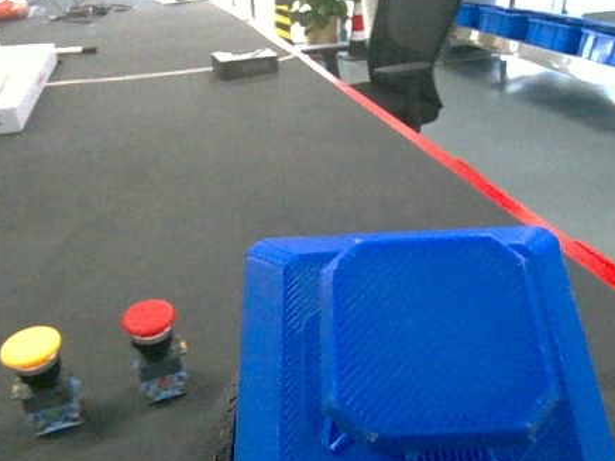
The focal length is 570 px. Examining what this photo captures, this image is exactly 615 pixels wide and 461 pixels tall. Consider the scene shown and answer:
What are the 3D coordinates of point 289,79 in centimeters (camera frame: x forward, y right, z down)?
(128.7, -3.7, -33.4)

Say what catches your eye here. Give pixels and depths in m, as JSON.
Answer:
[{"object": "yellow button", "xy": [34, 367], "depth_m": 0.402}]

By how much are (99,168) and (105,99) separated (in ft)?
1.179

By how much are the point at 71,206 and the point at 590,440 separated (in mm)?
806

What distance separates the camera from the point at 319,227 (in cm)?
70.8

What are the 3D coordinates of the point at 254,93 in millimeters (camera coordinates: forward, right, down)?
(1205, -108, -283)

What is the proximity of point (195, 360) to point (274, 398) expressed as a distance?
0.445 m

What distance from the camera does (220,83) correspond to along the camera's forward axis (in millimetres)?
1278

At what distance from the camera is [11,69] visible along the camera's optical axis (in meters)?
1.218

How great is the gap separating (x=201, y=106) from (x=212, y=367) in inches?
29.82

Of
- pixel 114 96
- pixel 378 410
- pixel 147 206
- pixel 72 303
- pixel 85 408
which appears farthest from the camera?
pixel 114 96

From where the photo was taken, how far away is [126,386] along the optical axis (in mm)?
470

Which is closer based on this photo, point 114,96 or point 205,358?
point 205,358

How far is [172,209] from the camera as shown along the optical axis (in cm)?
76.8

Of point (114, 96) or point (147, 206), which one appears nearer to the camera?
point (147, 206)

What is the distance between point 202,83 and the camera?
4.204 feet

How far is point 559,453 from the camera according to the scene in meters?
0.062

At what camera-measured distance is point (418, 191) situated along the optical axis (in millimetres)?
789
